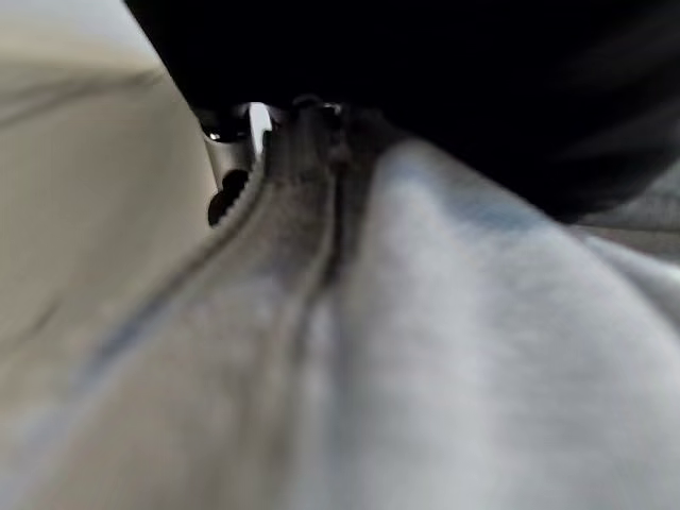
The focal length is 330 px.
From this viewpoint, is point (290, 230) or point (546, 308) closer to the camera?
point (546, 308)

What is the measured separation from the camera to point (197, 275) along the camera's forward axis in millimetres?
103

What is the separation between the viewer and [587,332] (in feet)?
0.240

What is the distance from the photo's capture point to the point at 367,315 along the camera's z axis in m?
0.080

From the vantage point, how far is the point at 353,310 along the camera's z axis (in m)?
0.081

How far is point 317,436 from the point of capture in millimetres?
64

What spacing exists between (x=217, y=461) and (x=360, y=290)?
0.155 ft

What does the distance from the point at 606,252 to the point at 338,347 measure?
2.92 inches

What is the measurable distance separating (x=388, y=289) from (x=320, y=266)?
2.2 cm

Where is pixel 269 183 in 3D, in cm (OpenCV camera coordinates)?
(-2.9, -3.4, 12.3)

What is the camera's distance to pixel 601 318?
0.074 metres

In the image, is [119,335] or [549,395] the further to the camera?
[119,335]

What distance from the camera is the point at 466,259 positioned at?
0.294ft

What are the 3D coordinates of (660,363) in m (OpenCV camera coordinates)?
(0.061, 0.018, 0.065)

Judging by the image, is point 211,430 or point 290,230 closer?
point 211,430

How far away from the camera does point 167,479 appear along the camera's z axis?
0.065 meters
